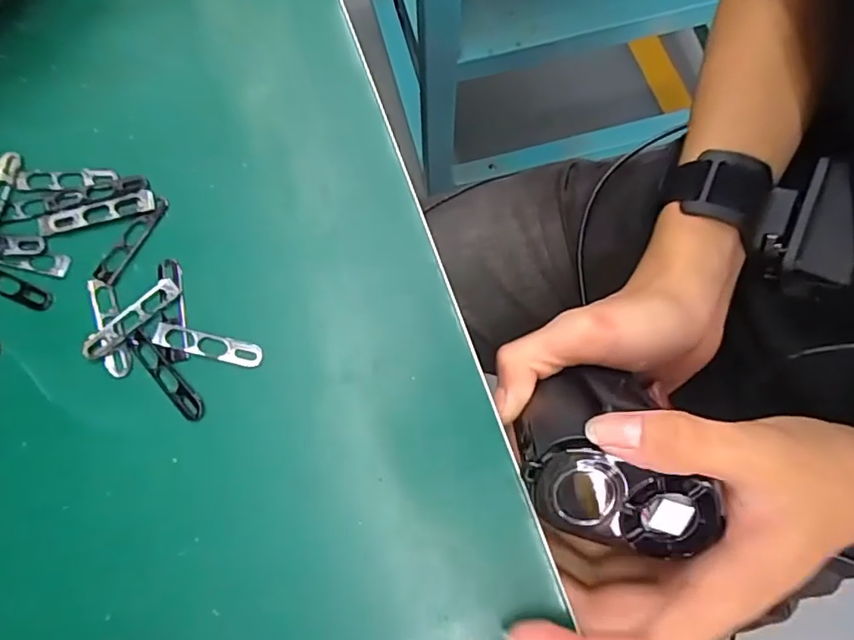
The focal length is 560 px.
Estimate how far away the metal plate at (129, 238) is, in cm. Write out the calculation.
Edge pixels: (161, 198), (102, 282)
Real size ≈ 4.4 cm
Size in the image = √((161 − 102)² + (282 − 198)²) = 103 px
Distance = focal length × real size / size in the image = 560 × 4.4 / 103 = 23.9 cm
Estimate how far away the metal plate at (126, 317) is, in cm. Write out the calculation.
Edge pixels: (84, 357), (176, 284)
Real size ≈ 4.8 cm
Size in the image = √((176 − 84)² + (357 − 284)²) = 117 px
Distance = focal length × real size / size in the image = 560 × 4.8 / 117 = 23.0 cm
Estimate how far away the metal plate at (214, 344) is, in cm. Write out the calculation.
Edge pixels: (153, 333), (262, 360)
Real size ≈ 4.5 cm
Size in the image = √((262 − 153)² + (360 − 333)²) = 112 px
Distance = focal length × real size / size in the image = 560 × 4.5 / 112 = 22.5 cm
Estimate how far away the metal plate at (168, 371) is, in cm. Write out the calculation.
Edge pixels: (134, 333), (202, 418)
Real size ≈ 4.3 cm
Size in the image = √((202 − 134)² + (418 − 333)²) = 109 px
Distance = focal length × real size / size in the image = 560 × 4.3 / 109 = 22.1 cm
